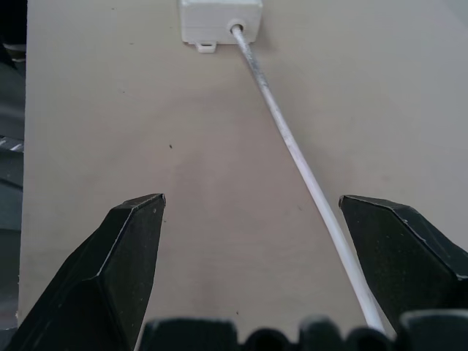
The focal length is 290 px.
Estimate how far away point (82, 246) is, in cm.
6.5
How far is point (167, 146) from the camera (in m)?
0.176
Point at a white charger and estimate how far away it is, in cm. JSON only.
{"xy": [207, 20], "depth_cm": 19.4}
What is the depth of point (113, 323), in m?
0.063
